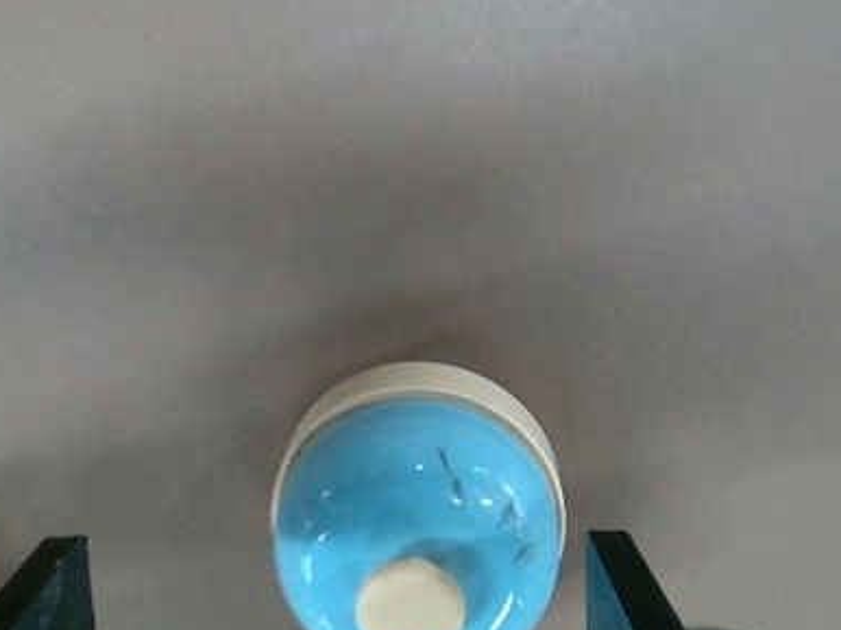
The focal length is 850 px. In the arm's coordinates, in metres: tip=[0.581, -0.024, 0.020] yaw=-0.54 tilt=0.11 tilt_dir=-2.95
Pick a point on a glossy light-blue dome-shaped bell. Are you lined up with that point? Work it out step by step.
Glossy light-blue dome-shaped bell: pixel (419, 515)
Where the gripper would land: (336, 548)
Offset right in the image: about 0.016 m
Offset up in the image: about 0.011 m
Image right, in the arm's axes = (cos(yaw), sin(yaw)) = (cos(-0.54), sin(-0.54)) = (0.858, -0.514)
Image up, in the arm's axes = (-sin(yaw), cos(yaw)) = (0.514, 0.858)
Move = offset right * image right + offset up * image up = 0.016 * (0.858, -0.514) + 0.011 * (0.514, 0.858) = (0.019, 0.001) m
Goal = tip + move = (0.581, -0.024) + (0.019, 0.001) = (0.600, -0.023) m
Length of the move = sqrt(0.019^2 + 0.001^2) = 0.019 m
Lined up (within 0.02 m)? 0.019 < 0.02, so yes
